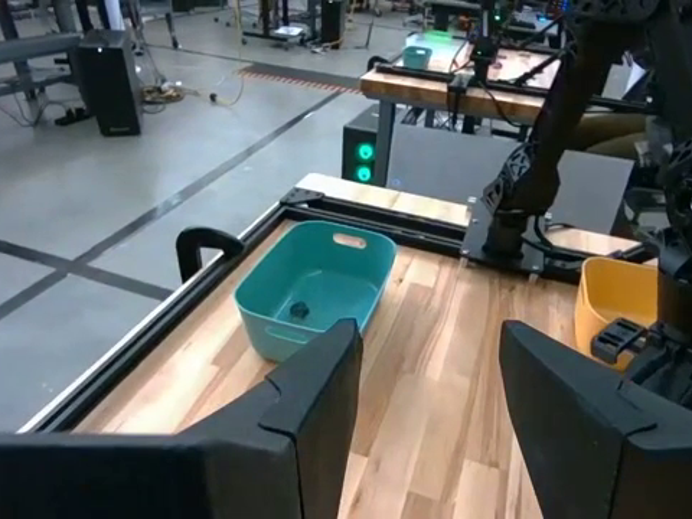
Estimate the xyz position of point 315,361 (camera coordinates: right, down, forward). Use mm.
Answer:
(-5, 18, 81)

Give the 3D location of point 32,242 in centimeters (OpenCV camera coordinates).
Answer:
(-146.9, -7.8, 234.8)

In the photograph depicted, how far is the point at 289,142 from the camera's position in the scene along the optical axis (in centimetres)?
355.1

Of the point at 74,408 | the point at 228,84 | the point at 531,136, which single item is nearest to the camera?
the point at 74,408

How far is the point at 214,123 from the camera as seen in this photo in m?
3.803

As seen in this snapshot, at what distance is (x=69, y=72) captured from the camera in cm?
377.5

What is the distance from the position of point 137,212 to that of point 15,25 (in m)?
2.045

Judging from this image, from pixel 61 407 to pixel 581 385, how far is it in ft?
1.740

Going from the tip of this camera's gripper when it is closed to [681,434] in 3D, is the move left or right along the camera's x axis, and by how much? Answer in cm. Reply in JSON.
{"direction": "right", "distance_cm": 2.0}

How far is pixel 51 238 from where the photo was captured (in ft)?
7.800

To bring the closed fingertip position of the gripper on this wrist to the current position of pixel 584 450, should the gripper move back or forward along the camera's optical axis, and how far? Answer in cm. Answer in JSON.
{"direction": "back", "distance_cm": 4.2}

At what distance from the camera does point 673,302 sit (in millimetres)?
346

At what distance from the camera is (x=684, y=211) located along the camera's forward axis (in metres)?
0.326

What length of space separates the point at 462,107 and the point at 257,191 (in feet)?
5.128

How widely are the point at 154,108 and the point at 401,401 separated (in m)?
4.108

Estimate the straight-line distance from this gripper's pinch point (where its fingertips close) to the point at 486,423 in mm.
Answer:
426

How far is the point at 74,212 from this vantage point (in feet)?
8.532

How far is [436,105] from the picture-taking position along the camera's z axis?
1.688 m

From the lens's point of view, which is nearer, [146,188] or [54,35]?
[146,188]

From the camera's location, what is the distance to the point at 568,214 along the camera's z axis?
1596 mm

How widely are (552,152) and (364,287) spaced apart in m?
0.307

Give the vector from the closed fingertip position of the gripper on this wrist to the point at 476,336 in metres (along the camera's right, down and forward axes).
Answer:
(0.149, 0.080, 0.485)

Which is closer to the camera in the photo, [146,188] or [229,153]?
[146,188]

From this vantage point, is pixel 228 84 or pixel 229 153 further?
pixel 228 84

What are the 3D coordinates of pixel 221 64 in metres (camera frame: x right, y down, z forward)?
(-1.344, -2.136, 5.261)

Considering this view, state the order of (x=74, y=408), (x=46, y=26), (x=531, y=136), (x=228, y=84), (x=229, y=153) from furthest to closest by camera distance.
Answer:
(x=228, y=84), (x=46, y=26), (x=229, y=153), (x=531, y=136), (x=74, y=408)

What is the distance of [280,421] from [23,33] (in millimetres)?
4679
